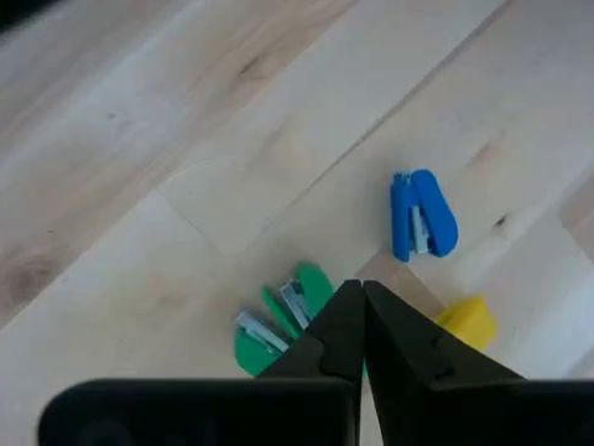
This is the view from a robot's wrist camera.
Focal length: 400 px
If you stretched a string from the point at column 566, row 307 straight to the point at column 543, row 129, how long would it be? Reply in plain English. About 9.3 cm apart.
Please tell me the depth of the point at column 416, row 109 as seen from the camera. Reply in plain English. 17.9 cm.
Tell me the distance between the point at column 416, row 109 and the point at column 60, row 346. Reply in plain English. That's roughly 18.2 cm.
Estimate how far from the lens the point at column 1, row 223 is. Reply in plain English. The depth is 16.2 cm.
